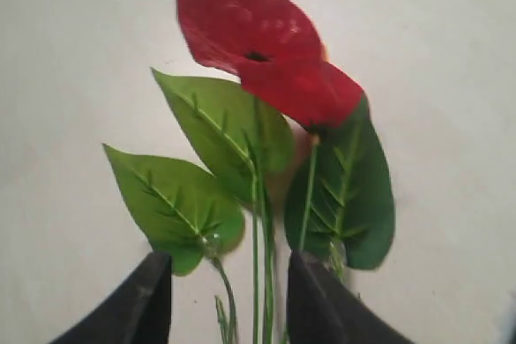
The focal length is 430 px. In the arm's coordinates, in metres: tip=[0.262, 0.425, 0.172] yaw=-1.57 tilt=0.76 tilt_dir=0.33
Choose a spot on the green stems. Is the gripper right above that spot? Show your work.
Green stems: at (268, 318)
Where the gripper would land: (307, 311)
Offset right in the picture ~ -0.025 m
Offset up in the picture ~ -0.005 m
Picture right, in the arm's axes = (cos(yaw), sin(yaw)) = (cos(-1.57), sin(-1.57)) = (0.001, -1.000)
Picture up, in the arm's axes = (-sin(yaw), cos(yaw)) = (1.000, 0.001)
Move = offset right * picture right + offset up * picture up = -0.025 * (0.001, -1.000) + (-0.005) * (1.000, 0.001) = (-0.005, 0.025) m
New position = tip + move = (0.262, 0.425) + (-0.005, 0.025) = (0.257, 0.450) m
Distance to move = sqrt((-0.005)**2 + 0.025**2) = 0.025 m
Lined up (within 0.02 m)? 0.025 >= 0.02, so no
